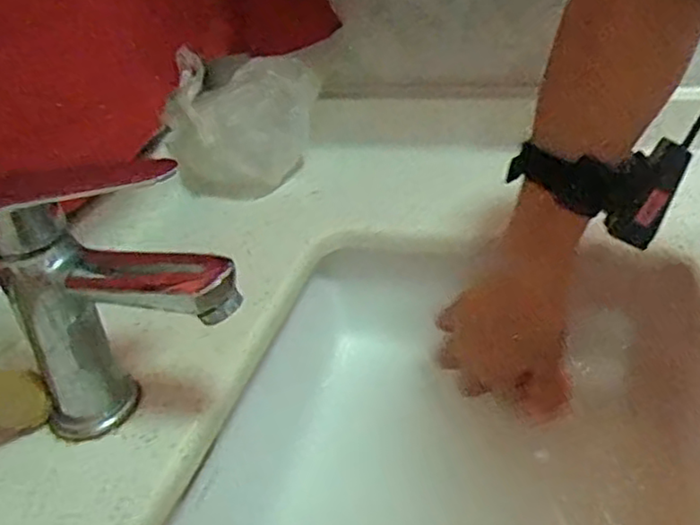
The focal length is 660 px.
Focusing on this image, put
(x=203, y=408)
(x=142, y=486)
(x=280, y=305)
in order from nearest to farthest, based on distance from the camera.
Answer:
(x=142, y=486) < (x=203, y=408) < (x=280, y=305)

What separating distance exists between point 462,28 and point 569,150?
0.31 metres

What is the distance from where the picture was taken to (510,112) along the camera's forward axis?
645mm

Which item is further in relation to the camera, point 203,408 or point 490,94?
point 490,94

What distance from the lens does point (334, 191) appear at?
24.89 inches

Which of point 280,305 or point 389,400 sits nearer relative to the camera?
point 280,305

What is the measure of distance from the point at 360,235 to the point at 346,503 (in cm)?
21.4

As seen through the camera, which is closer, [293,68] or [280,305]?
[280,305]

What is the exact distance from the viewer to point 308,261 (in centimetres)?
55.0

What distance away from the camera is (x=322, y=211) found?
603mm

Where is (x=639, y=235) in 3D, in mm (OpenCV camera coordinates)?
(188, -18, 425)

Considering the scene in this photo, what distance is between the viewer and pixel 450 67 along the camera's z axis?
0.66m

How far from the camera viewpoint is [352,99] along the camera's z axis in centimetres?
67.0

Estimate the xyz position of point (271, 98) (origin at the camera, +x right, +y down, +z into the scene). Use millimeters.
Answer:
(-72, -150, 600)

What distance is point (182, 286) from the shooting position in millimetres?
333

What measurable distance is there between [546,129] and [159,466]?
300mm

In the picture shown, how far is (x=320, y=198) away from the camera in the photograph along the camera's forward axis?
0.62 metres

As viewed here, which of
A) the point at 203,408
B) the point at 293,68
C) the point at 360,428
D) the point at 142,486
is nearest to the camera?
the point at 142,486

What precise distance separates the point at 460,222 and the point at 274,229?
0.531 feet

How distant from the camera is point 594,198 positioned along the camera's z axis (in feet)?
1.40

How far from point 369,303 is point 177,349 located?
0.22m

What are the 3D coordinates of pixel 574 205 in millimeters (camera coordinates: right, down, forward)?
(148, -38, 430)

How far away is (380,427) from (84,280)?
0.983ft
